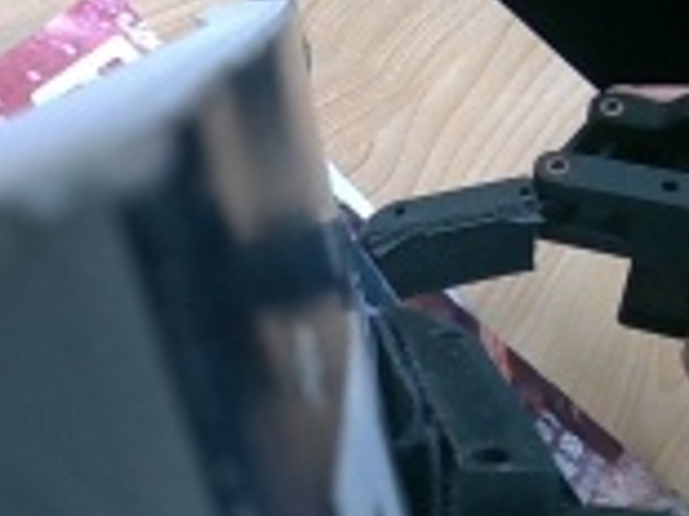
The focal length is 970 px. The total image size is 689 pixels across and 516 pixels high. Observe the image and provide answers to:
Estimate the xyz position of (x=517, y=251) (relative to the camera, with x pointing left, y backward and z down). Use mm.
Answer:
(-37, -219, -1)

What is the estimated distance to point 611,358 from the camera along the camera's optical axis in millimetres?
337

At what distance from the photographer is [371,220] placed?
0.700ft

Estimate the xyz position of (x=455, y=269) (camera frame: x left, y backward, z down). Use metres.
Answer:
(-0.024, -0.221, 0.003)

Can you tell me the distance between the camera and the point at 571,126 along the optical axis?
40.3cm

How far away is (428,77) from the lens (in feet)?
1.219

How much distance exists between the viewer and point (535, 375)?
27.0 cm

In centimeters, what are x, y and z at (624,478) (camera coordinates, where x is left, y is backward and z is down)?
(-7.4, -26.6, 6.0)

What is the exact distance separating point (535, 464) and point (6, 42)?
0.239m

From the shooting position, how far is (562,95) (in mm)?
413

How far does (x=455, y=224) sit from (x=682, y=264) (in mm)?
48

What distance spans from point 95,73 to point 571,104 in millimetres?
227

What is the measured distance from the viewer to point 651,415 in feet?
1.092

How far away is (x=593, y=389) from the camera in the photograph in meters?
0.325

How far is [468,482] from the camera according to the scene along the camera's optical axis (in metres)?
0.078

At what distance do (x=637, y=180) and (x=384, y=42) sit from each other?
17.7cm
